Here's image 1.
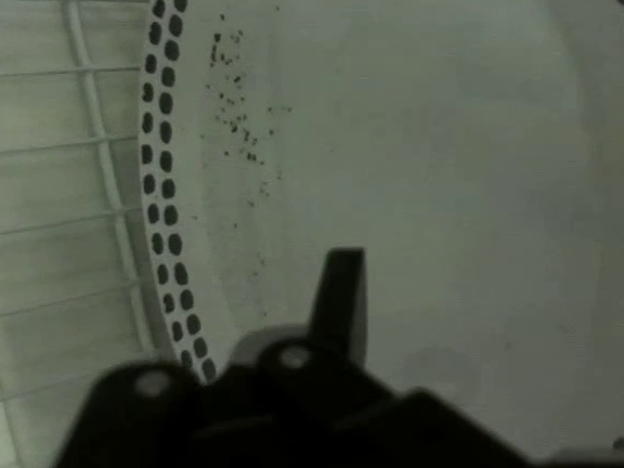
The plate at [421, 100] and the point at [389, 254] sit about five centimetres from each other.
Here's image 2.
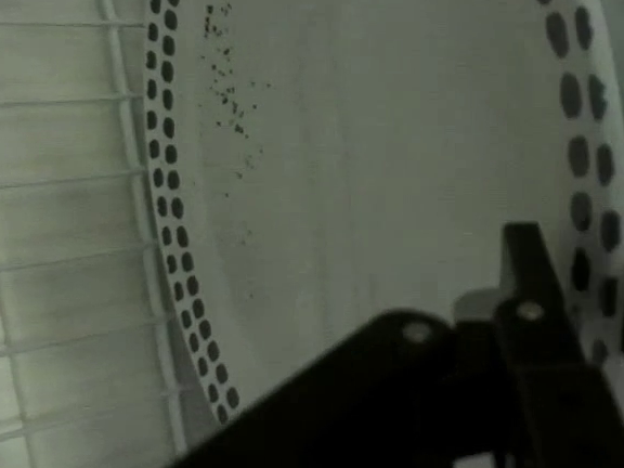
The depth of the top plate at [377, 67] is twenty-three centimetres.
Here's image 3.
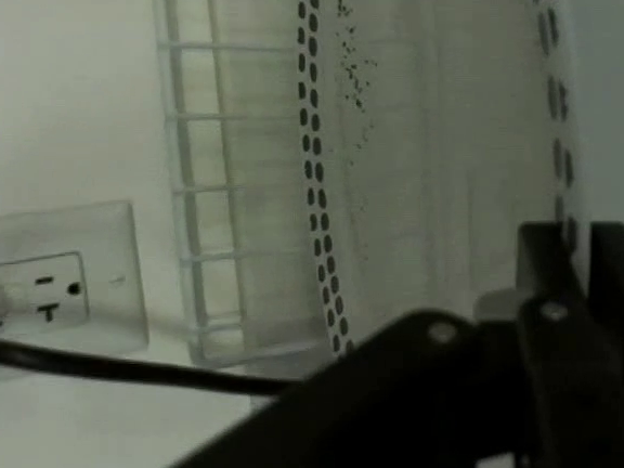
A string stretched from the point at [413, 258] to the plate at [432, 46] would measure seven centimetres.
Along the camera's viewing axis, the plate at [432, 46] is twenty-four centimetres out.
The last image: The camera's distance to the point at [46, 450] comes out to thirty-nine centimetres.
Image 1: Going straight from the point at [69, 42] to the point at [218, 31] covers twelve centimetres.
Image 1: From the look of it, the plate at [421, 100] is twenty-two centimetres from the camera.
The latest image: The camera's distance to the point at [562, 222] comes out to fifteen centimetres.
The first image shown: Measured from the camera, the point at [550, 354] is twenty centimetres away.
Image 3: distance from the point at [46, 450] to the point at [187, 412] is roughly six centimetres
